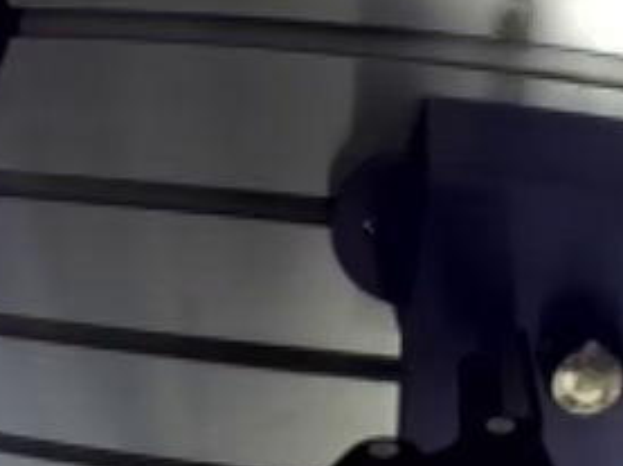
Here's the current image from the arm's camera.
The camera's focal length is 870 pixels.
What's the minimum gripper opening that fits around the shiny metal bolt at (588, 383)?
approx. 0.015 meters
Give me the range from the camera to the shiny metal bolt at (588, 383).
approx. 0.179 meters
